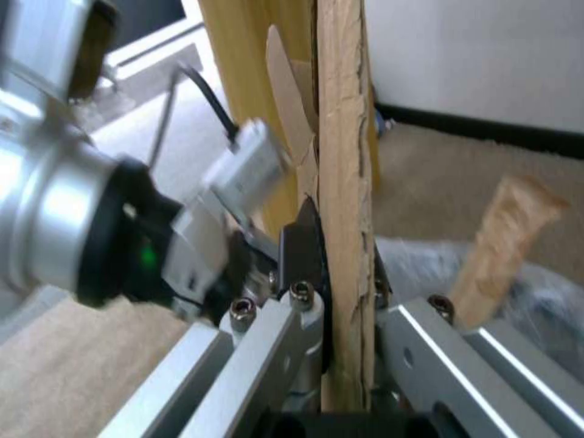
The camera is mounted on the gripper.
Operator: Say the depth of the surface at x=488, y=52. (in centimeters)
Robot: 81.7 centimeters
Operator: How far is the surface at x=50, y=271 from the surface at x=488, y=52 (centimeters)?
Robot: 101.5 centimeters
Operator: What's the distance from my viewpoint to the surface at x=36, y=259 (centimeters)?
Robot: 14.4 centimeters
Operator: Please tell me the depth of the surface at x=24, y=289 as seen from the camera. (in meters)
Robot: 0.154 meters
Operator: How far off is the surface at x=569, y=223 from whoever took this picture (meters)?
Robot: 0.645 meters
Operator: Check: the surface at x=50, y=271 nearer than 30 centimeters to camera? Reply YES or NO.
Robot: YES
